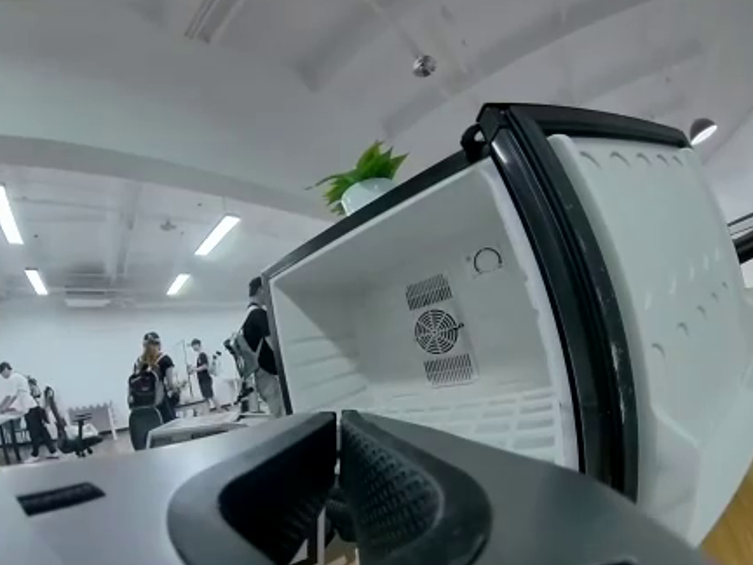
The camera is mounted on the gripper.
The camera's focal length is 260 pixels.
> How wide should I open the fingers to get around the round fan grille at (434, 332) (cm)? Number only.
8.0
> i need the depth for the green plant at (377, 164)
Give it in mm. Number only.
414
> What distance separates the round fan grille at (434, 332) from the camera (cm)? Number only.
45.0
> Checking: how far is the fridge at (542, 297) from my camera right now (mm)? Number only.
190
